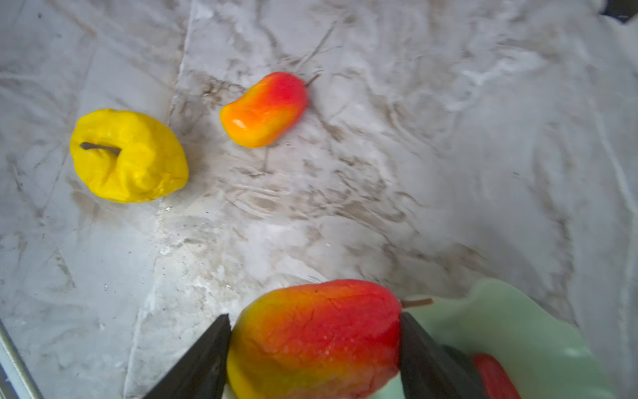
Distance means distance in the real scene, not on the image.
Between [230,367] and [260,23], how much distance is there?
0.908 feet

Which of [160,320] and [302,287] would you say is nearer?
[302,287]

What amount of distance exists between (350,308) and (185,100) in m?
0.232

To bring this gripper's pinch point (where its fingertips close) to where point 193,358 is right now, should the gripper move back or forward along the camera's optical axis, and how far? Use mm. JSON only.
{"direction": "back", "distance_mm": 26}

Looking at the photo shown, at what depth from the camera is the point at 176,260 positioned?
0.205 meters

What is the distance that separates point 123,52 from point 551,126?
1.533ft

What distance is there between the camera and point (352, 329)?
8.2 cm

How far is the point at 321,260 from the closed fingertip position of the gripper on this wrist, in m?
0.124

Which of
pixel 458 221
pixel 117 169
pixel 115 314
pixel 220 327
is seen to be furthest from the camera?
pixel 458 221

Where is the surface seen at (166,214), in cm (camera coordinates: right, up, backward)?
(-13.7, -1.5, -20.7)

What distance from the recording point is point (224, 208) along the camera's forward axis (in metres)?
0.213

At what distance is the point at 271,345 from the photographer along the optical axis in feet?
0.252

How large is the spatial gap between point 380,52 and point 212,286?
0.284 meters

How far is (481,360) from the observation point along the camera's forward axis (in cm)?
21.1

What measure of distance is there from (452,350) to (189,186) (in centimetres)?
28.1

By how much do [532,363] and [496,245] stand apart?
9.8 cm

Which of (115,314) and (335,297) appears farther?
(115,314)

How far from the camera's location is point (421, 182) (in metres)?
0.236

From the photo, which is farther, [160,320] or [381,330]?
[160,320]

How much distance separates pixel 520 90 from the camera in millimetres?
259

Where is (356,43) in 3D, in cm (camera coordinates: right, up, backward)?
(4.6, 15.7, -24.3)

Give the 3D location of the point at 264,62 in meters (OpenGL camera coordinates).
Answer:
(-0.052, 0.130, -0.231)

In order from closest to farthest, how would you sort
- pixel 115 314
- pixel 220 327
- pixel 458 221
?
pixel 220 327
pixel 115 314
pixel 458 221

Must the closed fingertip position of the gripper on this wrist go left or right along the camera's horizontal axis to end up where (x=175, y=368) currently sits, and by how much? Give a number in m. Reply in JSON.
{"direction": "left", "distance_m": 0.040}

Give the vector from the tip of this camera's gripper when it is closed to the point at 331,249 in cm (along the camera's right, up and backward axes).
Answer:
(1.8, 0.2, -12.6)

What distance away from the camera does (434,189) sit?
237 mm

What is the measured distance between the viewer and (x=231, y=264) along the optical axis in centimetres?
20.9
